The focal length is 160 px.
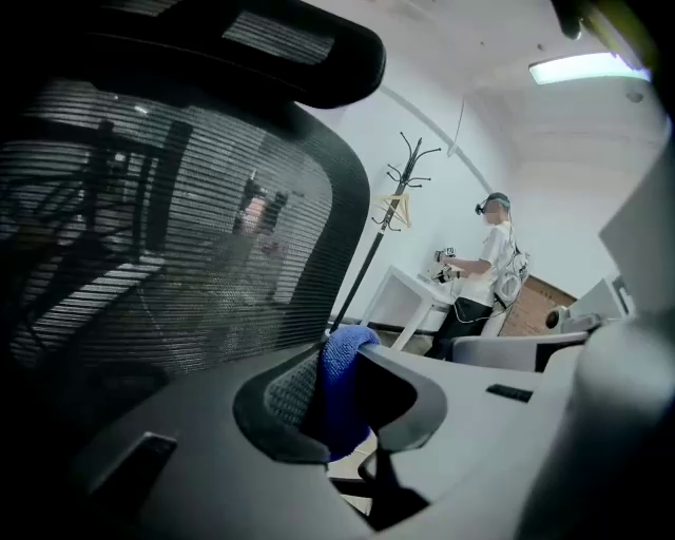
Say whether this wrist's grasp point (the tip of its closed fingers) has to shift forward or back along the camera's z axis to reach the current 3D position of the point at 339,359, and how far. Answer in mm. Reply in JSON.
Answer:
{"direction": "back", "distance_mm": 26}

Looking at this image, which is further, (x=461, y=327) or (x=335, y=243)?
(x=461, y=327)

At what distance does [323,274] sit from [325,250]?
0.028 metres

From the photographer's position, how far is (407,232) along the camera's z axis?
1381mm

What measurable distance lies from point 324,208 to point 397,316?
180.2 cm

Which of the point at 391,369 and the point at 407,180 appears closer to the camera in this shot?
the point at 391,369

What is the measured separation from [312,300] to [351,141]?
131.7 cm

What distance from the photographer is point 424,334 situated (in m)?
2.125

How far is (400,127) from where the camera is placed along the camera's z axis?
3.380 feet

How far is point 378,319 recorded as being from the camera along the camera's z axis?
164.2 cm

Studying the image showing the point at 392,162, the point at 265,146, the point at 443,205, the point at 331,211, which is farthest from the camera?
the point at 443,205

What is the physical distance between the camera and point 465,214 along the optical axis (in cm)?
146.7

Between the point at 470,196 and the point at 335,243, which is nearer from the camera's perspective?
the point at 335,243

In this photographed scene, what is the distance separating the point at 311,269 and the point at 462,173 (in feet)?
6.670

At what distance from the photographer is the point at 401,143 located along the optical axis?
108.5cm

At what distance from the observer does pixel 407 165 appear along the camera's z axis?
954 millimetres

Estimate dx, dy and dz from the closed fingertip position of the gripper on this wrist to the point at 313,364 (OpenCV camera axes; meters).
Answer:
(-0.021, 0.002, -0.027)

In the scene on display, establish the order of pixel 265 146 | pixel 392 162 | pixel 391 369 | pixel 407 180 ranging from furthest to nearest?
pixel 392 162, pixel 407 180, pixel 265 146, pixel 391 369

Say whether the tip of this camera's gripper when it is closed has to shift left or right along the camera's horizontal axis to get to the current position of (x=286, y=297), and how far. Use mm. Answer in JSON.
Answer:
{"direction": "left", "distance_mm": 60}

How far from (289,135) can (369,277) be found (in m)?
1.409

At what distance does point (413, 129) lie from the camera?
105.1cm

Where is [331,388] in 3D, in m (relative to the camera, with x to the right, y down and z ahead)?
(-0.002, 0.071, 0.080)

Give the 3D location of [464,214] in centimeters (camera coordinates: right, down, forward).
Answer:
(145.0, -60.0, 146.3)

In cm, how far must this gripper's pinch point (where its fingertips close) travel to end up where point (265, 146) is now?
17.3

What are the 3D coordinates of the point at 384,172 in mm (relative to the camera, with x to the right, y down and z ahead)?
(394, -774, 1152)

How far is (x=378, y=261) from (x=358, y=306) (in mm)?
498

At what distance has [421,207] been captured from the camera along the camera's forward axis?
1.320 meters
